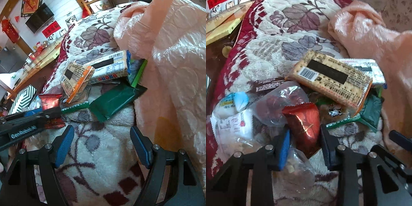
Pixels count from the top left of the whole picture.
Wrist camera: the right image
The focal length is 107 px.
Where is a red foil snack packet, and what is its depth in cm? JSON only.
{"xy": [304, 122], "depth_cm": 9.9}
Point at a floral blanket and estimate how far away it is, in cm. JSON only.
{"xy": [278, 52], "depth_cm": 22.1}
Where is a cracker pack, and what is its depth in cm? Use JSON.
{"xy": [331, 82], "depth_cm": 13.3}
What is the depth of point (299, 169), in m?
0.085
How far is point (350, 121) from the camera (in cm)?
13.9
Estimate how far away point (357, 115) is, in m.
0.136
